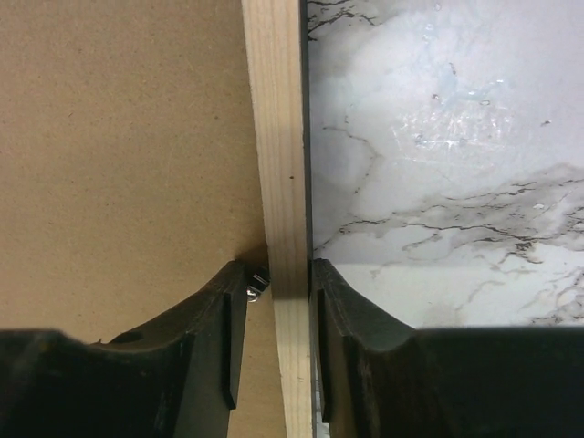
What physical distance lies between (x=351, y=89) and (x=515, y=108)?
0.173 feet

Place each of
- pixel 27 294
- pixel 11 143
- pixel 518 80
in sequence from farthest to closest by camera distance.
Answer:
pixel 27 294
pixel 11 143
pixel 518 80

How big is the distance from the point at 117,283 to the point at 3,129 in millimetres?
79

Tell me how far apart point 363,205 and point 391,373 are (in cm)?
10.5

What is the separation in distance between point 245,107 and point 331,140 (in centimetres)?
3.2

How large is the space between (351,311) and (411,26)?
0.279 feet

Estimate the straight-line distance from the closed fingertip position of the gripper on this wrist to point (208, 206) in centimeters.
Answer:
3.8

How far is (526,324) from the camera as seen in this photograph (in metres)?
0.16

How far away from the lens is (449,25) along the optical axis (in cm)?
10.4

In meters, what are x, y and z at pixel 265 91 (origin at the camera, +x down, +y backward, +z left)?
(-0.039, -0.108, 0.009)

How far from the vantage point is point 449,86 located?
11.3 cm

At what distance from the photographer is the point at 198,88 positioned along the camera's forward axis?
121 mm

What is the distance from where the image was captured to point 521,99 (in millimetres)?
112

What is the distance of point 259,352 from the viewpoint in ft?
0.61

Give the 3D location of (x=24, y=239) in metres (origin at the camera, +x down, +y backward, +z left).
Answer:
(0.009, -0.164, 0.125)

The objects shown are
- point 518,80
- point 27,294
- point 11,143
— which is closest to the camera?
point 518,80

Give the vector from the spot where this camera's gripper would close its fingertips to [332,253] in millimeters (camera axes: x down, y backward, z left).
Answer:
(-6, -5, -22)

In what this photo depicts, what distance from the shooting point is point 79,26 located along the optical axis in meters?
0.12

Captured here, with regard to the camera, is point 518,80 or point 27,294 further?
point 27,294

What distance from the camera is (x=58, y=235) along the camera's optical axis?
0.16 m

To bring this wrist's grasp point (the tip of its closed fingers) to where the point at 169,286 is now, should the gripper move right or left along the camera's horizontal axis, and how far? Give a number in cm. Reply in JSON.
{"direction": "left", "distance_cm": 5.3}

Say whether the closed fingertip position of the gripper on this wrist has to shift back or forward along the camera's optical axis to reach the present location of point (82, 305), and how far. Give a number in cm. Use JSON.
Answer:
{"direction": "forward", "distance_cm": 3.4}

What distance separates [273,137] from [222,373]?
70 mm

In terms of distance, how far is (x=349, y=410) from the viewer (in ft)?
0.20

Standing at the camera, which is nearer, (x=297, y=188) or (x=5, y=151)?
(x=297, y=188)

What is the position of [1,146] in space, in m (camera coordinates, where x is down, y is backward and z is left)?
(-0.030, -0.141, 0.116)

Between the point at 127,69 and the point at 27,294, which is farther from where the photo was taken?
the point at 27,294
